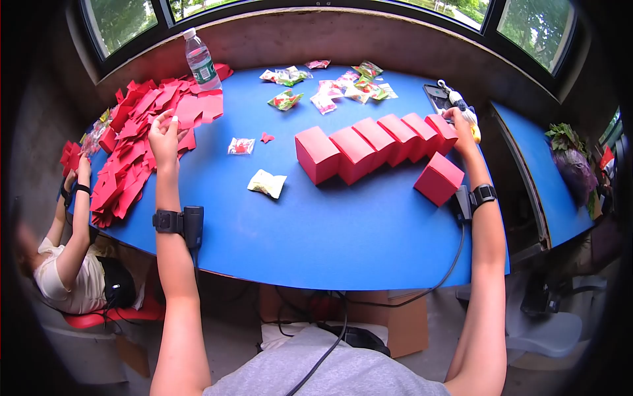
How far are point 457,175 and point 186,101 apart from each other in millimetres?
571

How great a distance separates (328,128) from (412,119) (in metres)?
0.180

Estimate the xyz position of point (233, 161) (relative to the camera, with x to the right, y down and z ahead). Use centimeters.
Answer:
(-17.5, -5.4, 39.0)

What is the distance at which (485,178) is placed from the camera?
302 mm

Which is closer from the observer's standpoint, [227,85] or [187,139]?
[187,139]

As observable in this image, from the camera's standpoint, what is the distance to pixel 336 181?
366mm

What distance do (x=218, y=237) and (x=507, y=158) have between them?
1.740 m

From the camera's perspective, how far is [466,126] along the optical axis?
0.348m

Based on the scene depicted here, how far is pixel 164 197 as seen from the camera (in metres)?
0.260

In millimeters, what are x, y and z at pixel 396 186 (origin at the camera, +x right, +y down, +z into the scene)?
(143, -2, 360)

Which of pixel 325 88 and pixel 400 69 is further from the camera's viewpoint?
pixel 400 69

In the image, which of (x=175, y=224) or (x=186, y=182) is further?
(x=186, y=182)

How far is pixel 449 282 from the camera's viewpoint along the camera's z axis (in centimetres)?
27.2

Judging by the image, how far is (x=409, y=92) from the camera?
1.614 ft

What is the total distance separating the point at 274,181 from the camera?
351mm

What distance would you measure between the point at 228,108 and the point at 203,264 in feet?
1.258

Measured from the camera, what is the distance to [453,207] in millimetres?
334

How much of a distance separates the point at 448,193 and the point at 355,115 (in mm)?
270

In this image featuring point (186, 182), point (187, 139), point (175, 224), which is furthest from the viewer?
point (187, 139)

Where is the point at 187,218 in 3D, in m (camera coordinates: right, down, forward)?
(-0.217, 0.050, 0.281)

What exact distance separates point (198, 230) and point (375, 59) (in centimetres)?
65.9

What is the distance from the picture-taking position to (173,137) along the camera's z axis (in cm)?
28.5

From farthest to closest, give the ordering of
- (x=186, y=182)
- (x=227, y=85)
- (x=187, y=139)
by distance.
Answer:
1. (x=227, y=85)
2. (x=187, y=139)
3. (x=186, y=182)
